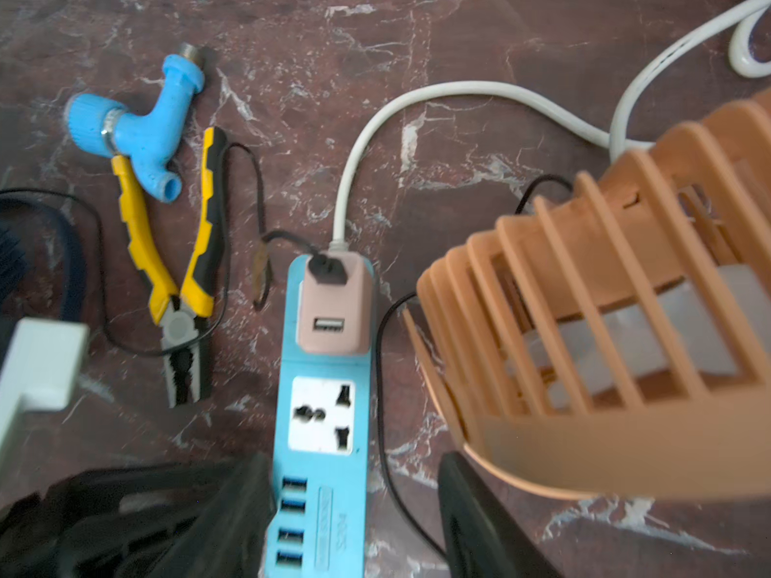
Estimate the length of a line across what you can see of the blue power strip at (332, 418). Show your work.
True size ≈ 4.9 cm
Edge pixels: (276, 416), (369, 420)
Apparent size = √((369 − 276)² + (420 − 416)²) = 93 px
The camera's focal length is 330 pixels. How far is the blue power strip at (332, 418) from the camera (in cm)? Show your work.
Distance from the camera = focal length × true size ÷ apparent size = 330 × 4.9 ÷ 93 = 17.4 cm
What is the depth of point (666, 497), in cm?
6.5
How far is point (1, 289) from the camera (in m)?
0.201
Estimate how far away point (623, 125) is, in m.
0.187
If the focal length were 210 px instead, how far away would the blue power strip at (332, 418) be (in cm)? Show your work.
Distance from the camera = focal length × true size ÷ apparent size = 210 × 4.9 ÷ 93 = 11.1 cm
